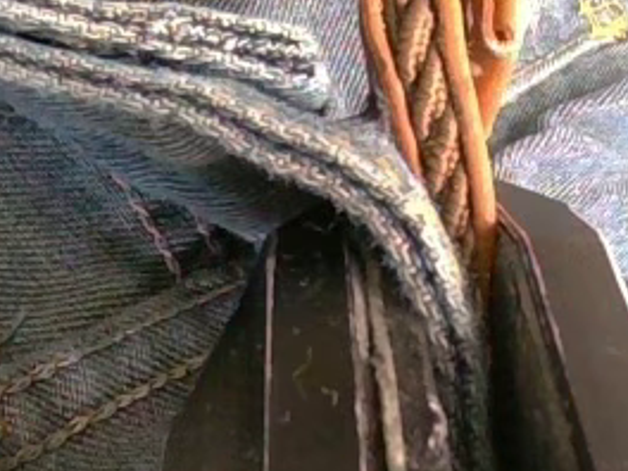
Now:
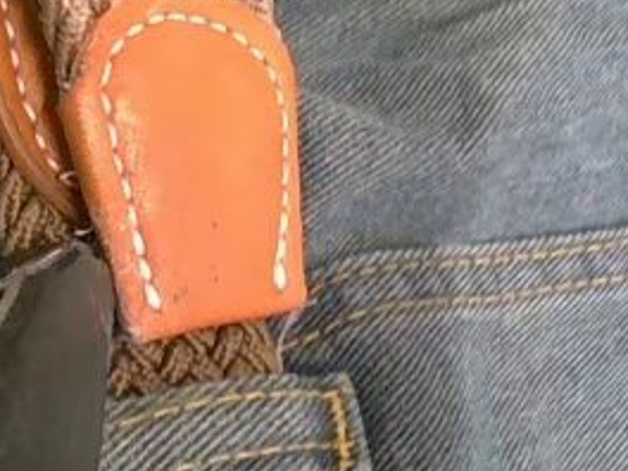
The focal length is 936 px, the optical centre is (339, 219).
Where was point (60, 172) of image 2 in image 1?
moved
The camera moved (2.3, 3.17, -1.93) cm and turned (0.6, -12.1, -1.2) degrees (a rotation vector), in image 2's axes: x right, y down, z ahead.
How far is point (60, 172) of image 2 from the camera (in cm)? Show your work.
Match in image 1: it moved, so can't triangulate
Depth ≈ 10.2 cm
